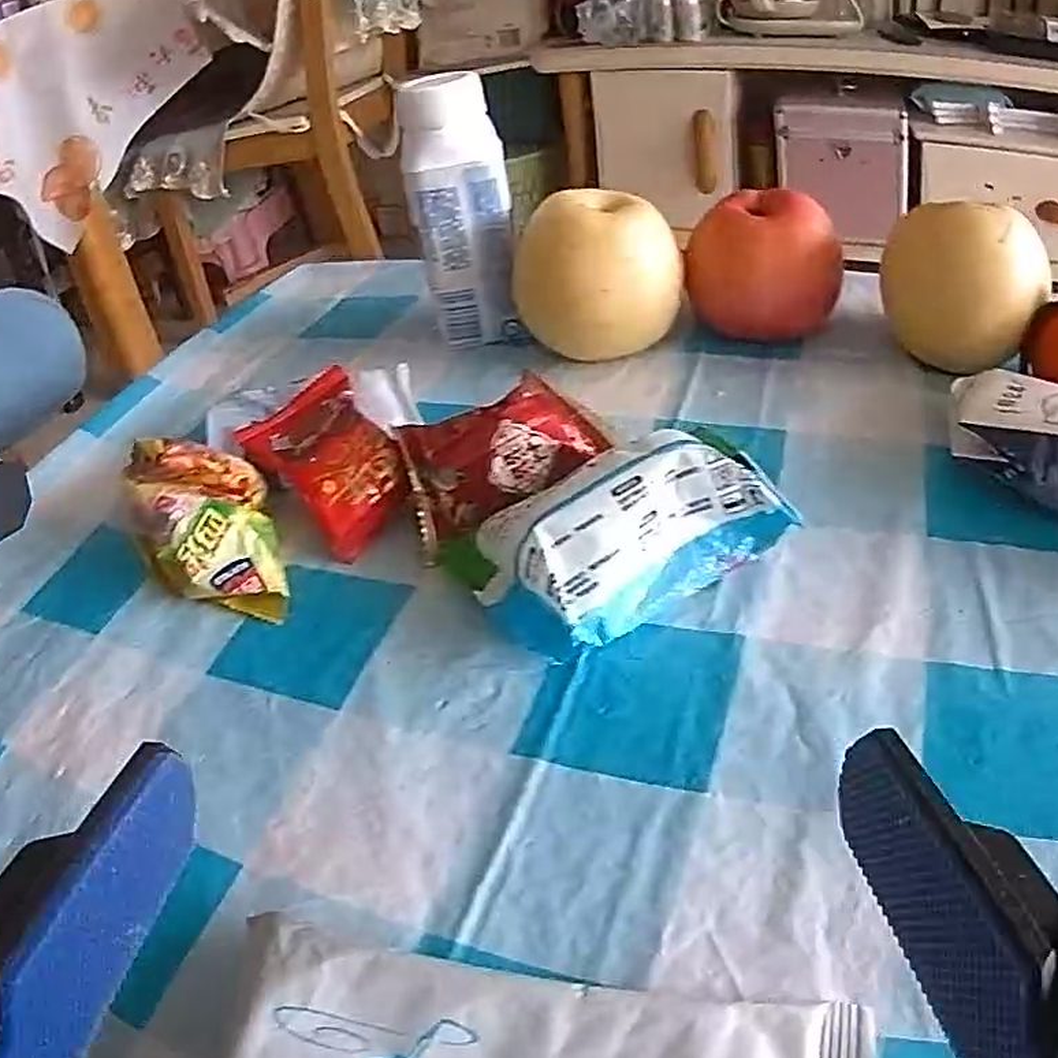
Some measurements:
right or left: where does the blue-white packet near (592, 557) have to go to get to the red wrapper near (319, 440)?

left

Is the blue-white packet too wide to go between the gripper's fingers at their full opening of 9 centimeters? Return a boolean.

false

